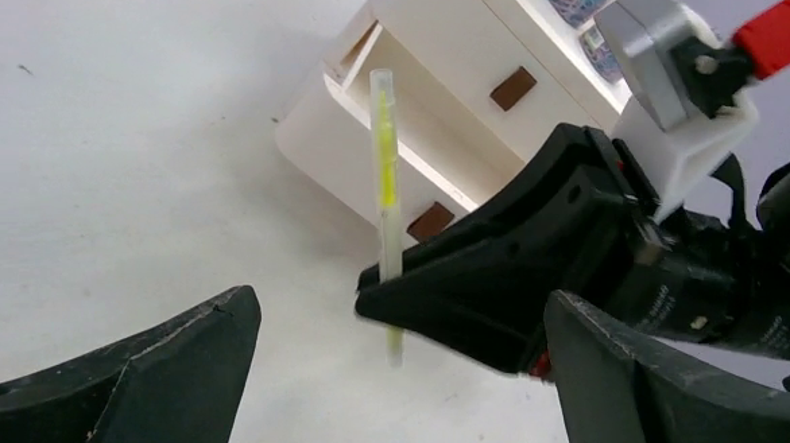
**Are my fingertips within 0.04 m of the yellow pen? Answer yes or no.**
No.

